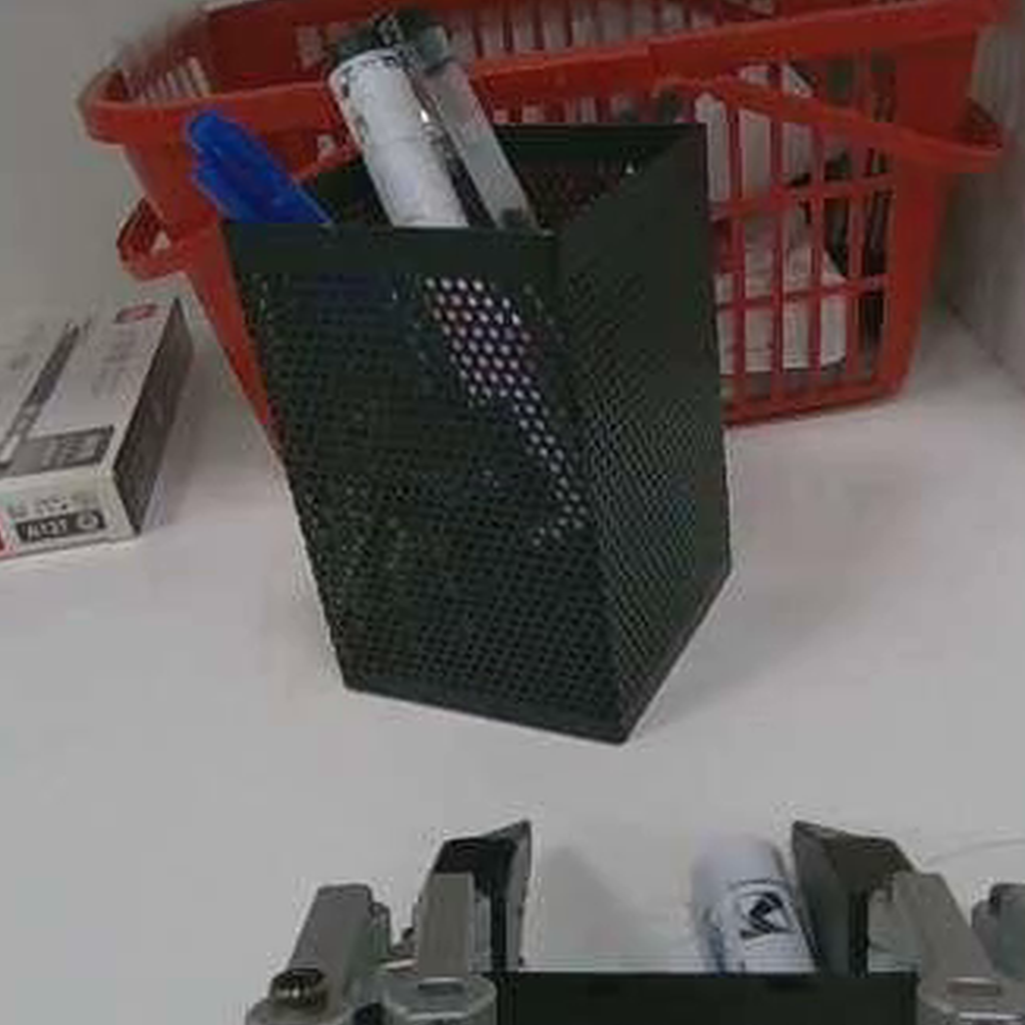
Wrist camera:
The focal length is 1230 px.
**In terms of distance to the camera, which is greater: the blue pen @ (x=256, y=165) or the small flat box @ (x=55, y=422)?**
The small flat box.

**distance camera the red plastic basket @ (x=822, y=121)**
30.2 centimetres.

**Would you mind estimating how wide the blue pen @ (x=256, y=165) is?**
1.4 centimetres.

